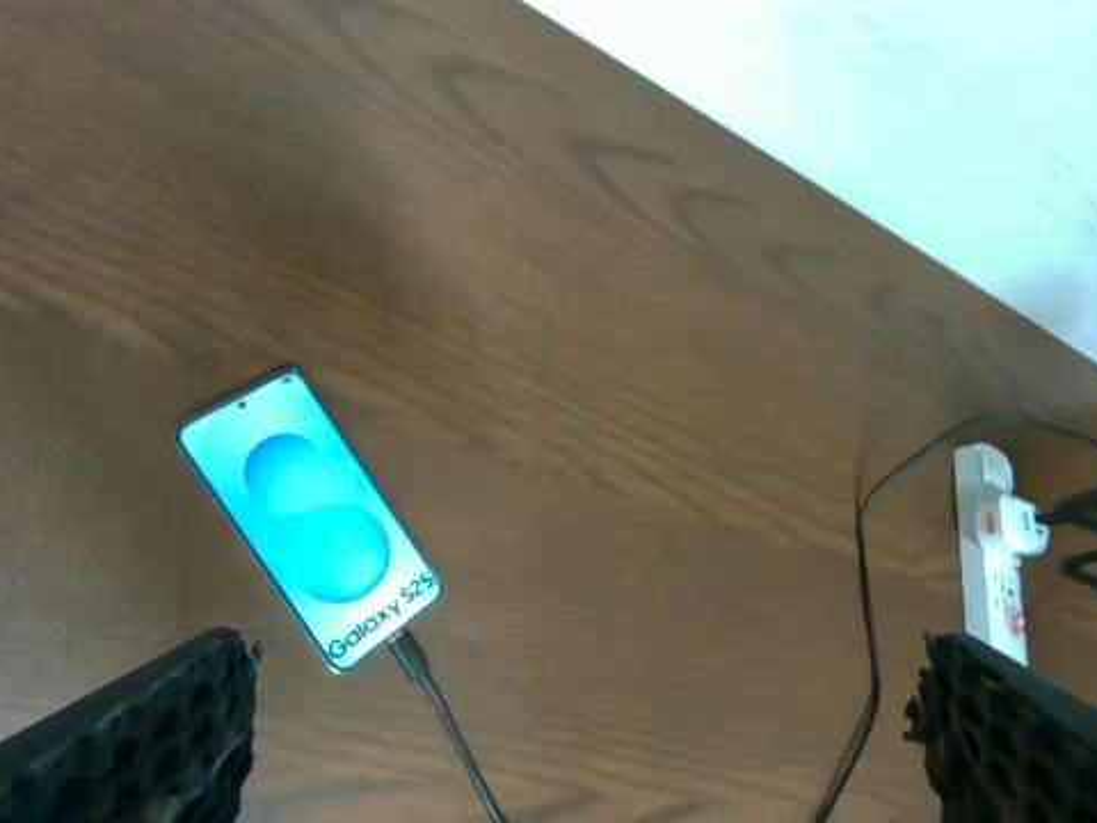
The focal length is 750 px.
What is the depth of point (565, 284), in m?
0.51
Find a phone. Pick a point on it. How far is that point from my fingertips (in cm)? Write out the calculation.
Where the fingertips would meet: at (576, 675), depth ≈ 9.5 cm
Phone: at (357, 581), depth ≈ 38.0 cm
Ahead = object depth − fingertip depth = 38.0 − 9.5 = 28.5 cm
Right of the fingertips ≈ -11.5 cm
Down from the fingertips ≈ 5.3 cm
Distance = √(ahead² + right² + down²) = √(28.5² + (-11.5)² + 5.3²) = 31.2 cm
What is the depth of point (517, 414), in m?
0.47
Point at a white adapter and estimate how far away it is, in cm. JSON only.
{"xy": [1002, 536], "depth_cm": 63.7}
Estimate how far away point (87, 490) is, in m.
0.34
